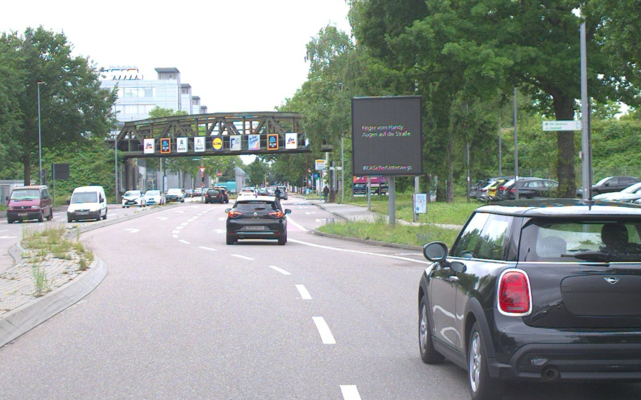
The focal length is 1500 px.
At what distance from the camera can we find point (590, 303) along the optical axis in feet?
30.5

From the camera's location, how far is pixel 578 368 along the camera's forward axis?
30.2ft

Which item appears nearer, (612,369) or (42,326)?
(612,369)

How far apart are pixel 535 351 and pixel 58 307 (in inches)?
352

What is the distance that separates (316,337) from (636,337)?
6.05 m

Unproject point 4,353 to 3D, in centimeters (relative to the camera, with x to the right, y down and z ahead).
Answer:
(-283, 137, 1335)

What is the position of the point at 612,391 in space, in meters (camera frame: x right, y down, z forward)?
(1.81, 1.18, 9.27)

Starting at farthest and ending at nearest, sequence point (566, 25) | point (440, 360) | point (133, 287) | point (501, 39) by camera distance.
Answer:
point (566, 25) → point (501, 39) → point (133, 287) → point (440, 360)

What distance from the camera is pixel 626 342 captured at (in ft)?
30.4

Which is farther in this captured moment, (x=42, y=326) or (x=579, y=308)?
(x=42, y=326)

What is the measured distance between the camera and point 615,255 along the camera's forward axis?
9411mm

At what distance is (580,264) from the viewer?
9.42 m

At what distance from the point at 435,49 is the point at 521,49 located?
2.61 metres

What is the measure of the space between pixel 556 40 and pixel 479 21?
2791 millimetres

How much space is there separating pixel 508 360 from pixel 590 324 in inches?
26.4

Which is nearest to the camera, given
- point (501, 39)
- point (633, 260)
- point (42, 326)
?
point (633, 260)

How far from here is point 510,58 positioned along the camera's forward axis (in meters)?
42.1

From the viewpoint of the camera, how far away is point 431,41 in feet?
142

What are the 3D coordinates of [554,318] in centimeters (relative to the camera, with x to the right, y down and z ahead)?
(145, 73, 929)

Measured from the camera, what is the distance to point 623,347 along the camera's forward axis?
9282 mm

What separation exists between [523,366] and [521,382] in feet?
0.42

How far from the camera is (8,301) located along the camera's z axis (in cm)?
1723

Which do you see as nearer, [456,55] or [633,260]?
[633,260]
